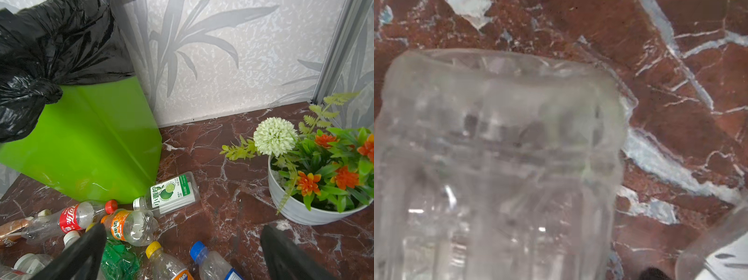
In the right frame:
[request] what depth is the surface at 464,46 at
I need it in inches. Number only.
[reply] 4.8
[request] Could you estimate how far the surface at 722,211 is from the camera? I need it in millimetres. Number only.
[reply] 173
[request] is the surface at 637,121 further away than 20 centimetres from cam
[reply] No.
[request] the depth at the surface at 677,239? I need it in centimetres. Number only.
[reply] 16.9
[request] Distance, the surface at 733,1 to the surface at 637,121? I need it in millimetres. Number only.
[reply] 55
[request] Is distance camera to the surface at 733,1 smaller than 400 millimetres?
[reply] Yes.
